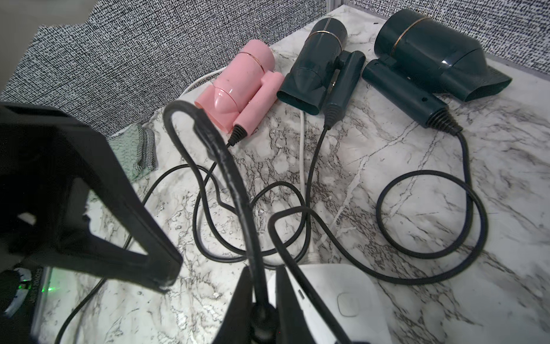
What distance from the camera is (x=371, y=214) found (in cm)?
23.0

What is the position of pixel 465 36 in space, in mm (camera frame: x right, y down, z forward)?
(236, -156, 252)

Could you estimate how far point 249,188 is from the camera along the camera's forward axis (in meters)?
0.281

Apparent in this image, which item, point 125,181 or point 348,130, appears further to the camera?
point 348,130

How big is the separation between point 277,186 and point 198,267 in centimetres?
13.6

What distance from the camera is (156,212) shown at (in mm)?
294

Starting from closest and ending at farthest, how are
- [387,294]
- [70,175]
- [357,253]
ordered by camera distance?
[70,175]
[387,294]
[357,253]

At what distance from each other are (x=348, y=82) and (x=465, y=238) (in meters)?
0.225

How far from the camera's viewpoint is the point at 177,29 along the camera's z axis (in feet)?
1.385

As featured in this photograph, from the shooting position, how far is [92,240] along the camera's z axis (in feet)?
0.310

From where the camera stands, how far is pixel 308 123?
31.7 centimetres

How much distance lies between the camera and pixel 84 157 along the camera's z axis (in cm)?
8.3

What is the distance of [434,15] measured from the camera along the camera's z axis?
0.378 meters

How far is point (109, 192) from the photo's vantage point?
8.4cm

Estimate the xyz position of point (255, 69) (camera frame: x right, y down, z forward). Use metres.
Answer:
(-0.034, -0.166, 0.340)

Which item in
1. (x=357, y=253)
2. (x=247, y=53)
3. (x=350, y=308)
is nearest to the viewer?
(x=350, y=308)

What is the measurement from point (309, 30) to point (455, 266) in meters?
0.475

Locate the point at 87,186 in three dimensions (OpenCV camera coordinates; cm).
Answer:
(-8.4, 0.6, 8.5)

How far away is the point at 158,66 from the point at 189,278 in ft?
1.458

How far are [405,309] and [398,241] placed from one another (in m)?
0.056

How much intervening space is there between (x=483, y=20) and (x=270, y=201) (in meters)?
0.431

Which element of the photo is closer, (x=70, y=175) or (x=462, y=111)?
(x=70, y=175)

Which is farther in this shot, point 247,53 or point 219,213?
point 247,53
